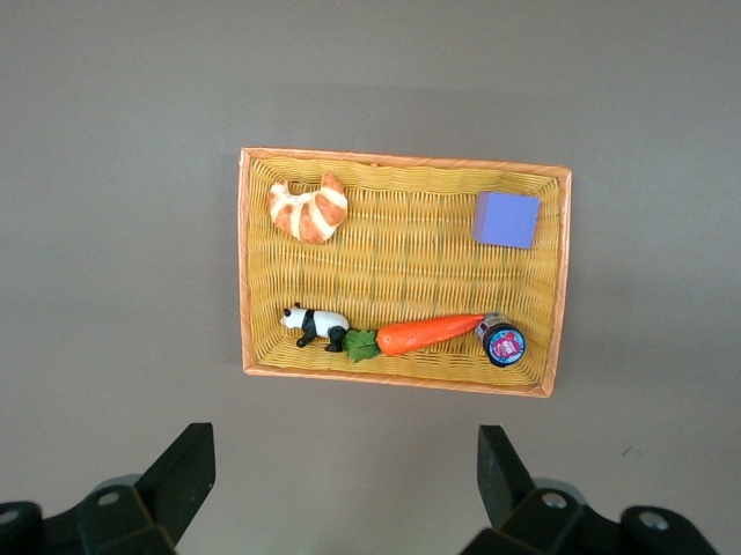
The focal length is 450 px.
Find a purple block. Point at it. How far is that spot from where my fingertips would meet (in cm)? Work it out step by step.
Where the fingertips would meet: pixel (346, 451), depth ≈ 16.4 cm
Purple block: pixel (505, 219), depth ≈ 52.9 cm
Ahead = object depth - fingertip depth = 52.9 - 16.4 = 36.5 cm
Right of the fingertips ≈ 16.5 cm
Down from the fingertips ≈ -13.7 cm
Total distance = √(ahead² + right² + down²) = √(36.5² + 16.5² + (-13.7)²) = 42.3 cm
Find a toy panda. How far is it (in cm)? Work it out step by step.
Position in the image: (317, 323)
Edges: (280, 320), (343, 336)
Apparent size = √((343 - 280)² + (336 - 320)²) = 65 px
Actual size ≈ 8.7 cm
Distance from the camera = focal length × actual size / apparent size = 450 × 8.7 / 65 = 60.2 cm
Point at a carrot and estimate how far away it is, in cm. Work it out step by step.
Position in the image: (400, 338)
Edges: (377, 342), (481, 322)
Apparent size = √((481 - 377)² + (342 - 322)²) = 106 px
Actual size ≈ 13.9 cm
Distance from the camera = focal length × actual size / apparent size = 450 × 13.9 / 106 = 59.0 cm
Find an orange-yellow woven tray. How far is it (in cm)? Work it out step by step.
Position in the image: (402, 260)
Edges: (240, 259), (566, 282)
Apparent size = √((566 - 240)² + (282 - 259)²) = 327 px
Actual size ≈ 39.7 cm
Distance from the camera = focal length × actual size / apparent size = 450 × 39.7 / 327 = 54.6 cm
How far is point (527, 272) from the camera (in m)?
0.586
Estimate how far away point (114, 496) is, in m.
0.107
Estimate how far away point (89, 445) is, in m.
0.667
